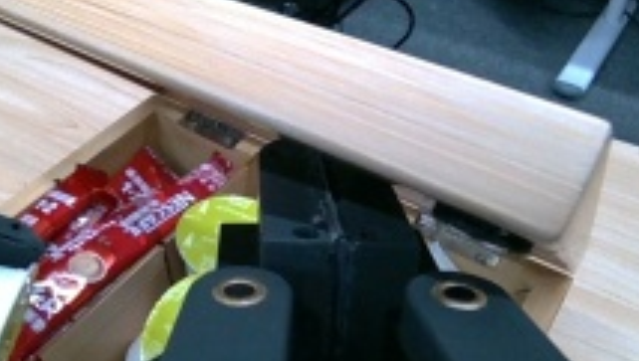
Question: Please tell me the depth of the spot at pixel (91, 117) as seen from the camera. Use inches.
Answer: 17.9

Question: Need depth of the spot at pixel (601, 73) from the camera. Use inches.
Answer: 62.2

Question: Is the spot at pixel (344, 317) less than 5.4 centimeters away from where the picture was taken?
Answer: no

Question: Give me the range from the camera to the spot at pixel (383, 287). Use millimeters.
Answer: 83

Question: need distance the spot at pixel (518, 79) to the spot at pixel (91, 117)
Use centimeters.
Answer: 129.9

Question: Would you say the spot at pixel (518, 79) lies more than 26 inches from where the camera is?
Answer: yes

